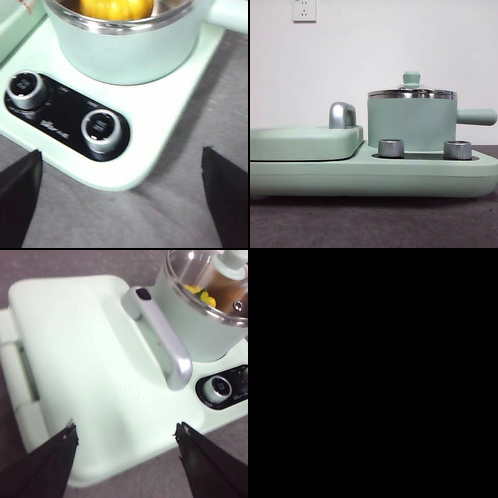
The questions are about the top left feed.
1. How much farther forward along the gripper's axis is the small steamer near <129, 49> than the fingertips?
A: 9.9 centimeters
B: 16.1 centimeters
B
2. sideways move needed to align with the small steamer near <129, 49> in centimetres?
right 0.7 centimeters
